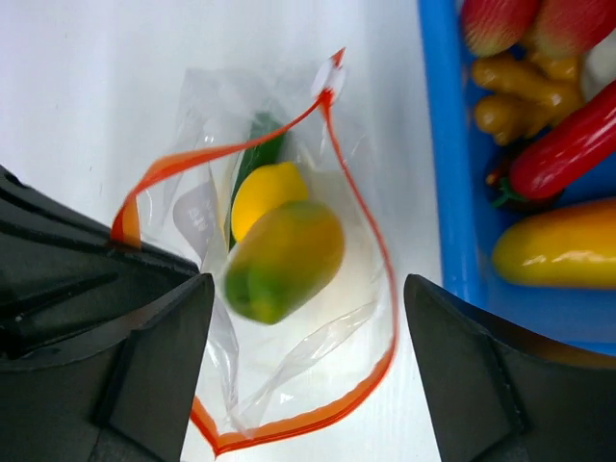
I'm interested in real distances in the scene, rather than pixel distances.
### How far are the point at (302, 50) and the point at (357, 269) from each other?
about 210 millimetres

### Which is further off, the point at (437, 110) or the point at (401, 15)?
the point at (401, 15)

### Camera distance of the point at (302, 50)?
about 350 millimetres

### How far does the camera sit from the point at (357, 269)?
about 338 millimetres

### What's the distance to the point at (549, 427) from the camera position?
about 61 millimetres

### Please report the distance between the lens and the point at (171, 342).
about 104 millimetres

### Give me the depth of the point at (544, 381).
about 60 millimetres

